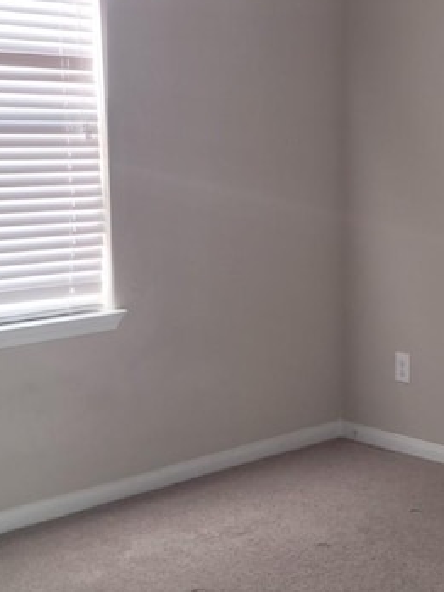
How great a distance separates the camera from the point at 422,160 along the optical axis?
4.28 meters

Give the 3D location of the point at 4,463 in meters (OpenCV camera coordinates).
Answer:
(-0.74, 0.57, 3.69)

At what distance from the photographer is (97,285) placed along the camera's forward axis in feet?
12.9

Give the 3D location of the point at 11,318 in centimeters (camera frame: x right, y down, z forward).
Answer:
(-74, 7, 371)

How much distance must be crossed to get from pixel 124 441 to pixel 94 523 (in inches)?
13.4

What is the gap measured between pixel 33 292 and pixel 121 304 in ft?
1.16

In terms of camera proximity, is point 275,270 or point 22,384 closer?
point 22,384

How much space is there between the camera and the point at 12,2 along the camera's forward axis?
11.7ft

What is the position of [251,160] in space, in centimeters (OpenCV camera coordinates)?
(12, -57, 429)

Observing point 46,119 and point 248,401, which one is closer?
point 46,119

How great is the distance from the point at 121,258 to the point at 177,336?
41 centimetres

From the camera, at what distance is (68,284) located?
152 inches

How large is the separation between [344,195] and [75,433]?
162cm

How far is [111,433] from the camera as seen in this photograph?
397cm

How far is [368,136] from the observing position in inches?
177

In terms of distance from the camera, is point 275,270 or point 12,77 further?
point 275,270

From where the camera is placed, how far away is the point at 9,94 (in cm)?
360

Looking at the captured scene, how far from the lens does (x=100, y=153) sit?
385 centimetres

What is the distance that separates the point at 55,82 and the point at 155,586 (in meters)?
1.74

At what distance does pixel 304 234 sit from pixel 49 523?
1.60 metres

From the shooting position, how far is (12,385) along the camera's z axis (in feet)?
12.1
